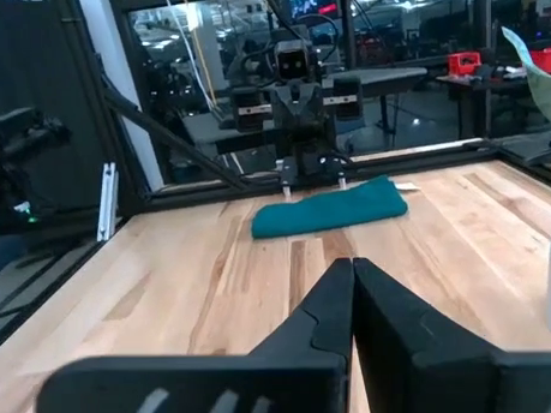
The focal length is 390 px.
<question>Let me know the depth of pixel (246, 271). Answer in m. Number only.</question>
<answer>0.494</answer>
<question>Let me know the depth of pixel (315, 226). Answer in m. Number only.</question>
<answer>0.569</answer>
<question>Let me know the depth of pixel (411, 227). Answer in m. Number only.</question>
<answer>0.519</answer>
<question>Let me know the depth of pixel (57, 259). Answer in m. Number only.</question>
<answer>0.672</answer>
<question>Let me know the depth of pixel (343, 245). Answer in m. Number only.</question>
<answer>0.509</answer>
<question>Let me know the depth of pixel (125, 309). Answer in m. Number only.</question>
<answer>0.466</answer>
